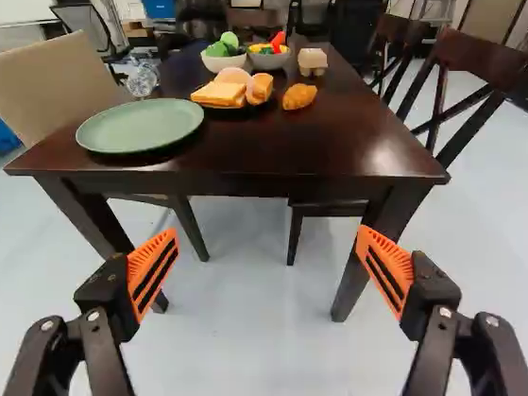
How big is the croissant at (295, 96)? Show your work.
True size ≈ 8.8 cm
Endpoints: (282, 96), (315, 96)
Size in the image = 315 - 282 = 33 px
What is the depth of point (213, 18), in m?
2.73
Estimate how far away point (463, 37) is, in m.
0.61
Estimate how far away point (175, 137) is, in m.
0.44
